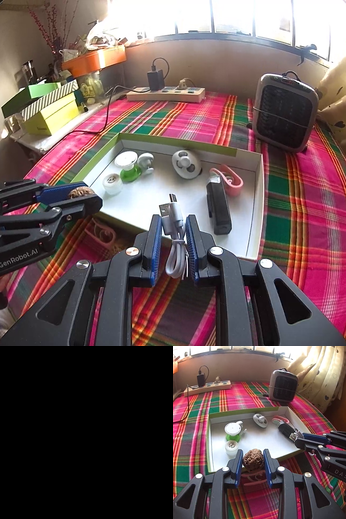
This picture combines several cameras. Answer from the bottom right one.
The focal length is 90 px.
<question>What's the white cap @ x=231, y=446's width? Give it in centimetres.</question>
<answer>2.5 centimetres</answer>
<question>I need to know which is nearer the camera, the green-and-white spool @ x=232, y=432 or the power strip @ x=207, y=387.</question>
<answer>The green-and-white spool</answer>
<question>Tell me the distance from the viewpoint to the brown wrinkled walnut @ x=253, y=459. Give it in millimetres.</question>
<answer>99 millimetres</answer>
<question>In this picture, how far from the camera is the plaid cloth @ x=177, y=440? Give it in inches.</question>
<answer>6.8 inches</answer>
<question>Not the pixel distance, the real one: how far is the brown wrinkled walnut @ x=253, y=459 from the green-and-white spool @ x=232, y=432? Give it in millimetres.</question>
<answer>91 millimetres</answer>
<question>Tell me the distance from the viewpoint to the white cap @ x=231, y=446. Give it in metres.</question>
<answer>0.167 metres</answer>
